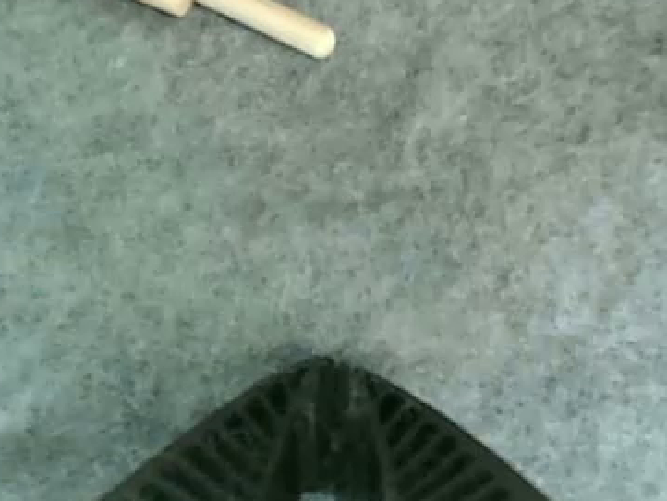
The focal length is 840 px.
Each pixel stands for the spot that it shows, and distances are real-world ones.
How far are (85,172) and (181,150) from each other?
19 millimetres

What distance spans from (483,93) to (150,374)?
3.13 inches

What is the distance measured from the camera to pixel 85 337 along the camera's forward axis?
15.8 cm

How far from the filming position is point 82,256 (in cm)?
16.0

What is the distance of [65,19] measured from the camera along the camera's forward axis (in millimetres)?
167

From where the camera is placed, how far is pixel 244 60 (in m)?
0.160

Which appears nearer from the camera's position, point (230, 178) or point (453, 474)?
point (453, 474)

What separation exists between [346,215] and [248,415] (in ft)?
0.160

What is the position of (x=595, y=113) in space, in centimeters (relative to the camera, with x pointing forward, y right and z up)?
(15.0, 4.7, 2.5)

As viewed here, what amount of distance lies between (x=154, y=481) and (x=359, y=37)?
3.57 inches

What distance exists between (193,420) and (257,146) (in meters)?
0.051

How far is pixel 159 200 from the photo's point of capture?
159 millimetres

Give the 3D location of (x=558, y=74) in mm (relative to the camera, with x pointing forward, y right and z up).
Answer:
(152, 41, 32)

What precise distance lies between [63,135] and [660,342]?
11.6 cm

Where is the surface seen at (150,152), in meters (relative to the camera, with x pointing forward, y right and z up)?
(0.161, -0.035, 0.019)

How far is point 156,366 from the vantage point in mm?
156

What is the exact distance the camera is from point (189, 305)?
6.14 inches

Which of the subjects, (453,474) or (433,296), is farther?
(433,296)

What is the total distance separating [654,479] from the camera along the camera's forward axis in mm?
141

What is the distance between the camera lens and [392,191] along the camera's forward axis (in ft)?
0.504

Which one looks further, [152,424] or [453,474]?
[152,424]
